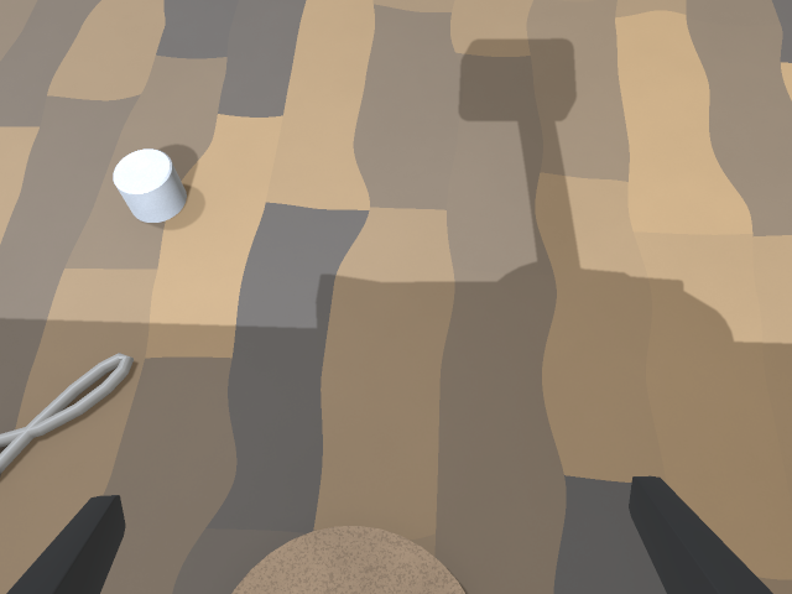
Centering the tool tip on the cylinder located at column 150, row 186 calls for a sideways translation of 0.092 meters to the left.
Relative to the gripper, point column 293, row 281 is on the left.
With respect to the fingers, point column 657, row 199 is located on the right.
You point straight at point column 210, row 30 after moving 0.084 meters to the left and 0.077 meters up.
